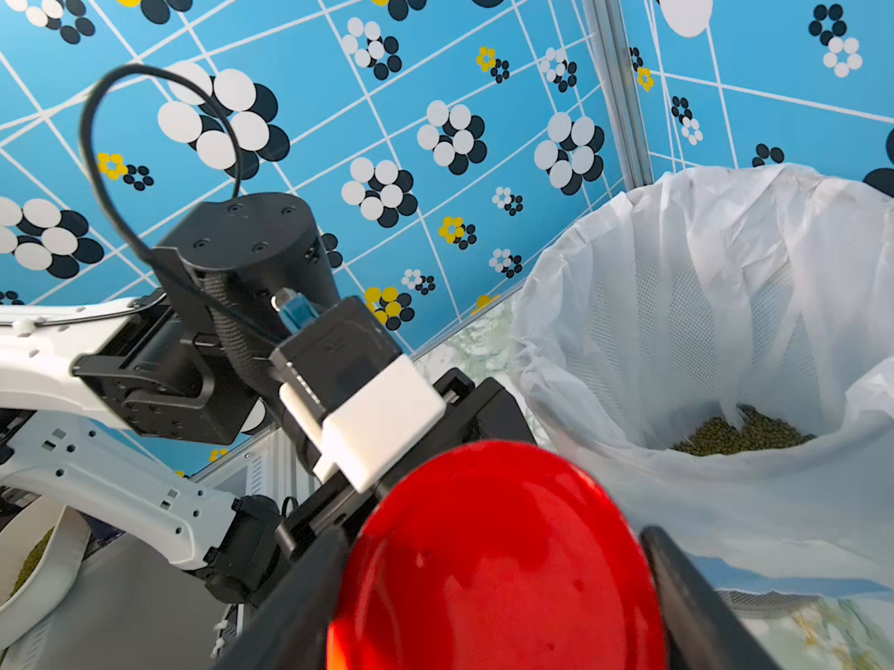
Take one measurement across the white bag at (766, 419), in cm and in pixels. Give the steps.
Actual span ~ 23.7 cm
Endpoints: (751, 569), (792, 165)
Apparent span = sqrt((792 - 751)**2 + (569 - 165)**2) = 406 px
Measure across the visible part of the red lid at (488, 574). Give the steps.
Actual span ~ 5.5 cm
Endpoints: (345, 574), (650, 574)
Apparent span = 650 - 345 = 305 px
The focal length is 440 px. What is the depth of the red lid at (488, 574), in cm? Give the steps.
Distance from the camera = focal length * actual span / apparent span = 440 * 5.5 / 305 = 7.9 cm
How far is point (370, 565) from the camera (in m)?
0.083
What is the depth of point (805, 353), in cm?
35.1
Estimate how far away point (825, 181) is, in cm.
28.5
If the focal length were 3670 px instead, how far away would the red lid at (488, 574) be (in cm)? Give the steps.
Distance from the camera = focal length * actual span / apparent span = 3670 * 5.5 / 305 = 66.2 cm
